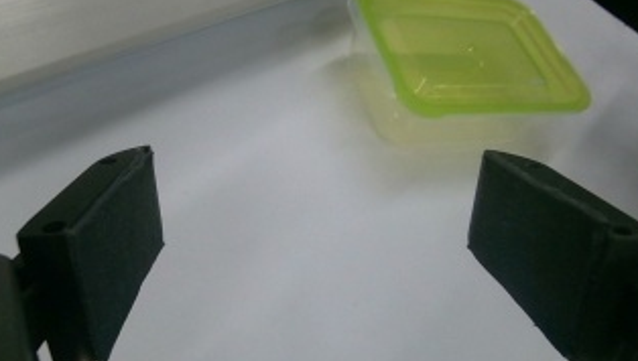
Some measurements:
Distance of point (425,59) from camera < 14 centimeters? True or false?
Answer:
False.
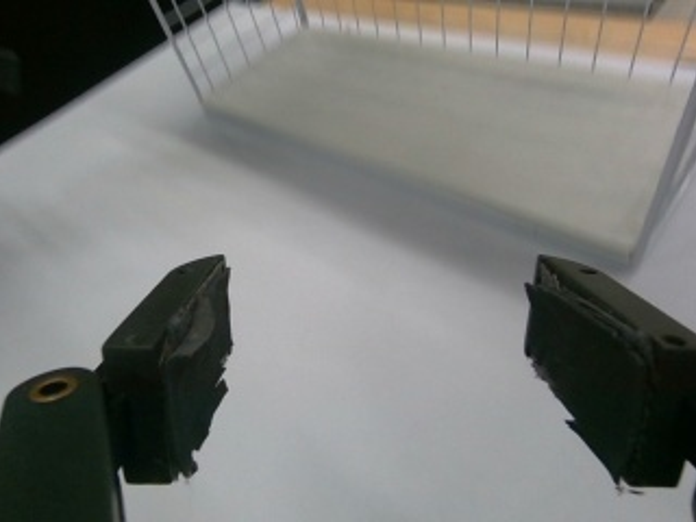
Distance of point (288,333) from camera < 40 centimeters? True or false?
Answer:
True.
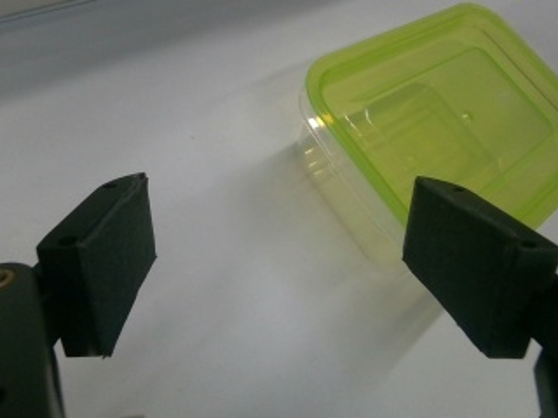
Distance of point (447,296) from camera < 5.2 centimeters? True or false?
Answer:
False.
